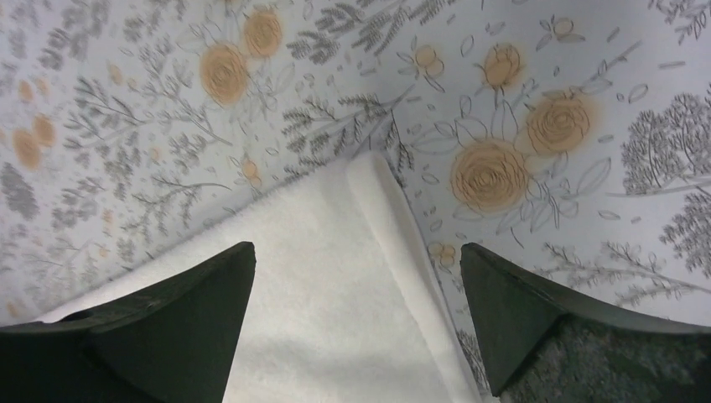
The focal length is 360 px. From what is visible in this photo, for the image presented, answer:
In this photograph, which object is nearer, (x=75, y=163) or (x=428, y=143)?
(x=428, y=143)

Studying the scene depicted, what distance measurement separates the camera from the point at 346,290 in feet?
0.808

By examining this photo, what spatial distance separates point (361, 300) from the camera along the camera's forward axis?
243 millimetres

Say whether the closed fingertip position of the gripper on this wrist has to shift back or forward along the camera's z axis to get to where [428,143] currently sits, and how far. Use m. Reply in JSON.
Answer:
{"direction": "forward", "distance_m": 0.052}

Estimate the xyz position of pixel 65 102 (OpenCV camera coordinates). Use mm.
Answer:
(-257, -90, 315)

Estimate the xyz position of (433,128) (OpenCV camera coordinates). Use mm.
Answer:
(41, -43, 199)

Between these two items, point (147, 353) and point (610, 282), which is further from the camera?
point (610, 282)

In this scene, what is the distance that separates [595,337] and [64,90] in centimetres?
40.5

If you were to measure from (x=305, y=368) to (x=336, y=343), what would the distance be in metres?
0.043

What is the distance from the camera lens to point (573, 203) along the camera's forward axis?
0.181m

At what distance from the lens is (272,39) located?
8.76 inches

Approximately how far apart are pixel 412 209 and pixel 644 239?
0.115 metres

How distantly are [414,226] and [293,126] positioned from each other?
9.9 centimetres

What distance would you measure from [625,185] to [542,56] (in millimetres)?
72

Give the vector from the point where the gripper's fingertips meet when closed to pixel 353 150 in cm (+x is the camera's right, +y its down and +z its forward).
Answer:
(-0.2, -5.1, 7.1)

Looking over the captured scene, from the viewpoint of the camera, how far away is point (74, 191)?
34.2 cm

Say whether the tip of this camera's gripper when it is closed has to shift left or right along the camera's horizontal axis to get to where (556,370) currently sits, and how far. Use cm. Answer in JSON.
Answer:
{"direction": "right", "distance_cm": 4.3}

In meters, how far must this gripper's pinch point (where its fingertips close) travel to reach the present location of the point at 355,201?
0.081

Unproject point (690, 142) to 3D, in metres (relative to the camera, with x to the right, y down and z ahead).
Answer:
(0.145, -0.028, 0.157)

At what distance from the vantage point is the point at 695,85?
5.98 inches

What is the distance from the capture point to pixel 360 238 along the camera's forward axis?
0.233 m

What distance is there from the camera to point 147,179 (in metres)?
0.298

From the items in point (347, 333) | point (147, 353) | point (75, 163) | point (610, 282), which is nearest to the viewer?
point (147, 353)

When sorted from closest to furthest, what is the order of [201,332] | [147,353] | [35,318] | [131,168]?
[147,353] → [201,332] → [131,168] → [35,318]

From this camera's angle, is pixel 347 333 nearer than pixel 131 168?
Yes

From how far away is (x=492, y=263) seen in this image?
115mm

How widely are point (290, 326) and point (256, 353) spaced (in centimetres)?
5.1
